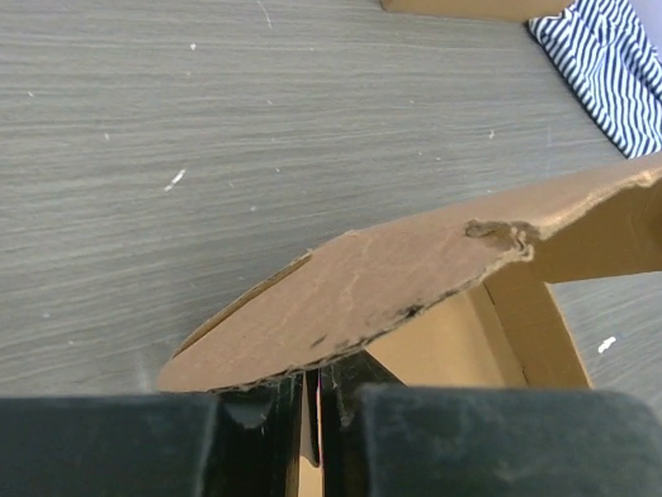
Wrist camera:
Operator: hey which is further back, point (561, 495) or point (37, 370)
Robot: Point (37, 370).
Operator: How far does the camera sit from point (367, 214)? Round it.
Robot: Approx. 43 cm.
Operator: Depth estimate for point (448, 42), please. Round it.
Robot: Approx. 55 cm.
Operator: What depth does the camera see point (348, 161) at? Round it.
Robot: Approx. 44 cm.
